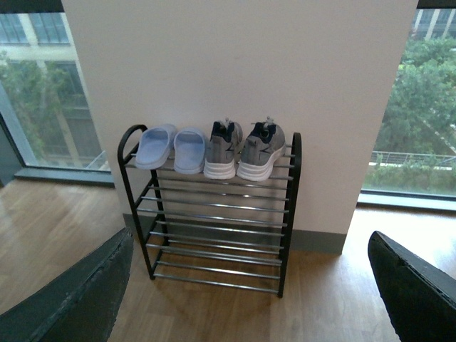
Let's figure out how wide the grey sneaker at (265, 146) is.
About 3.5 inches.
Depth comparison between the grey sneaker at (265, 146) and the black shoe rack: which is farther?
I think the black shoe rack.
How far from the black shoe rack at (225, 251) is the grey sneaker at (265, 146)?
It's about 22.5 inches.
